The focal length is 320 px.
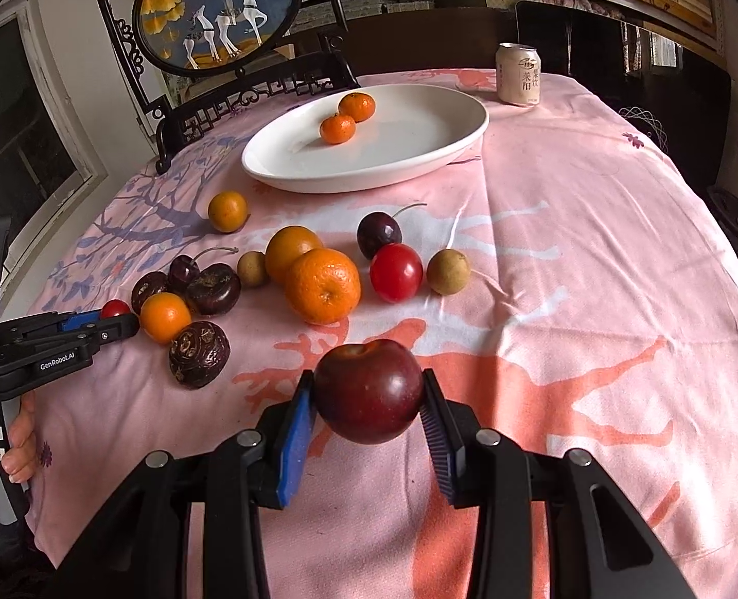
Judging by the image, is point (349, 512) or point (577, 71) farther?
point (577, 71)

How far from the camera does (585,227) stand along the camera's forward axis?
0.182 meters

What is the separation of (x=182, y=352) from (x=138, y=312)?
9.2cm

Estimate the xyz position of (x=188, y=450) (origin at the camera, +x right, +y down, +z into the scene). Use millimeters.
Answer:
(-99, 82, 138)

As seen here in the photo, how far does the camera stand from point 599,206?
0.625 feet

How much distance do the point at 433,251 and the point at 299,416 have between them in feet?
0.453

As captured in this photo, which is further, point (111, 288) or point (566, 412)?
point (111, 288)

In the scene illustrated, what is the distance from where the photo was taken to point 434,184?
0.783 feet

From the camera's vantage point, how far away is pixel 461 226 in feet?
0.665

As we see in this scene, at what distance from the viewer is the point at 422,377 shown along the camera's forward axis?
105 mm

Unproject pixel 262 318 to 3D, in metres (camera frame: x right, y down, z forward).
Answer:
(-0.066, 0.011, 0.188)

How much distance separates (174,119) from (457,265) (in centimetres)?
59.1

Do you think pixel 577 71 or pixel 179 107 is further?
pixel 577 71

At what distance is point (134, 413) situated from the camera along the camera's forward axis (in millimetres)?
157

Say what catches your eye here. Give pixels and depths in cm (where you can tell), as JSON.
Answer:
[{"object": "dark plum", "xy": [367, 391], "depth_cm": 9.5}, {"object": "white plate", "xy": [279, 173]}]

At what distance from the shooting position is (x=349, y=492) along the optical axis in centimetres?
11.8

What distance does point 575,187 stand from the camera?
0.209 m

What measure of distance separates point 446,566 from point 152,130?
1.692 m
